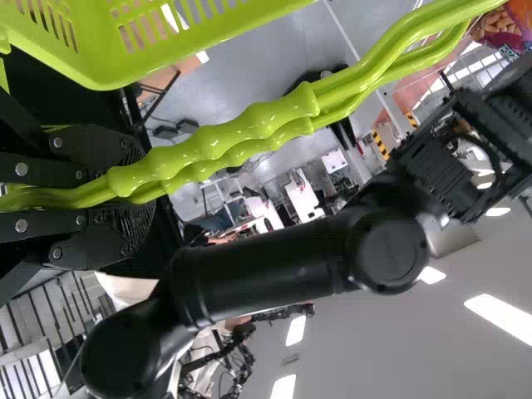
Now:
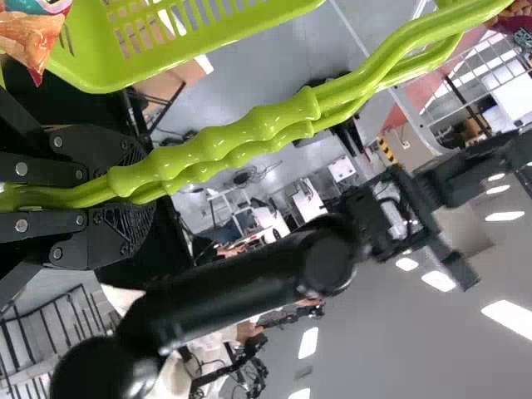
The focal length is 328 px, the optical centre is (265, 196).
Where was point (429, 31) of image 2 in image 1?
moved
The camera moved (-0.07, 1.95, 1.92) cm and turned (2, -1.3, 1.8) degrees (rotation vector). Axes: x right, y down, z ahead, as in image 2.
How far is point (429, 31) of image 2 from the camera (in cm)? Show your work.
Same point in image 1: it moved, so can't triangulate
Depth ≈ 14.7 cm
